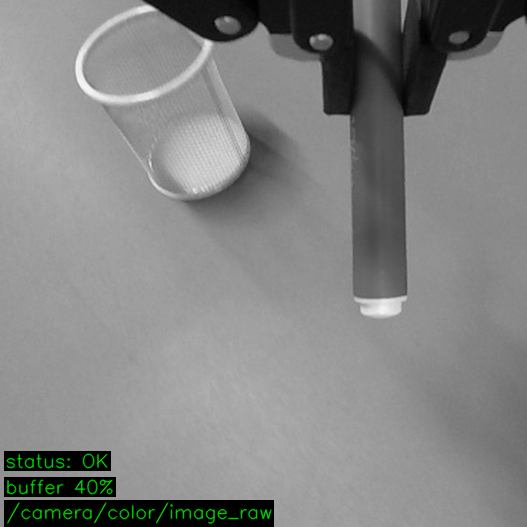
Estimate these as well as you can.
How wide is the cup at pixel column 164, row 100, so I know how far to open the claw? Best guess: 7.5 cm.
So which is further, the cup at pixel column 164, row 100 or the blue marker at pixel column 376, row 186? the cup
